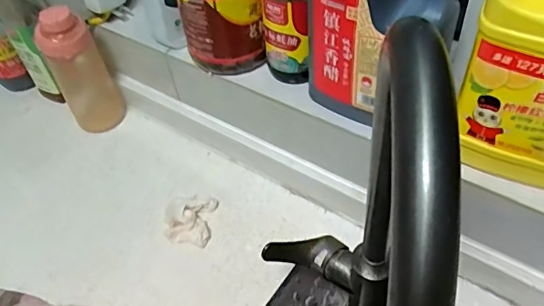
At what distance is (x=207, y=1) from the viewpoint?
1.726ft

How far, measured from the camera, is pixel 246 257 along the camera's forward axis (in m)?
0.584

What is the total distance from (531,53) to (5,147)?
2.479ft

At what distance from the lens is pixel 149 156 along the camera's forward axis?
2.308ft

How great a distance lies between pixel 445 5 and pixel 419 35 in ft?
0.879

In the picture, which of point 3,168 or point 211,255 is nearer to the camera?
point 211,255

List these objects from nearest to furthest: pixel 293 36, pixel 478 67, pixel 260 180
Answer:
1. pixel 478 67
2. pixel 293 36
3. pixel 260 180

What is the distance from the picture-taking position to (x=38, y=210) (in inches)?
25.76

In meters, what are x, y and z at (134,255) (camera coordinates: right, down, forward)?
(-0.171, 0.126, 0.596)

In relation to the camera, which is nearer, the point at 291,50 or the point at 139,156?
the point at 291,50

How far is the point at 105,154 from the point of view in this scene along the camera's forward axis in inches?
28.16

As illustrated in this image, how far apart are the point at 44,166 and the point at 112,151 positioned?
0.343ft

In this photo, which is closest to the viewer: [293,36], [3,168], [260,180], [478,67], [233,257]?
[478,67]

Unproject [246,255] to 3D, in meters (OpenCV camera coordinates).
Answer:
(-0.031, 0.125, 0.585)

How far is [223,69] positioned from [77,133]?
289 mm

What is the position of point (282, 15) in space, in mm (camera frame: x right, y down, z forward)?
(11, -147, 513)

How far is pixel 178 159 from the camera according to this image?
2.270 feet

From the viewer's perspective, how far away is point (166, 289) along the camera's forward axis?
563mm

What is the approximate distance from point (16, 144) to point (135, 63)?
0.239 metres

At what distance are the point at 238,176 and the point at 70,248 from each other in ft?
0.766

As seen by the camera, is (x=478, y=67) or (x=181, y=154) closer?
(x=478, y=67)

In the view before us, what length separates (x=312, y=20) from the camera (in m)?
0.474

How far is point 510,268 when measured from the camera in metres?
0.498
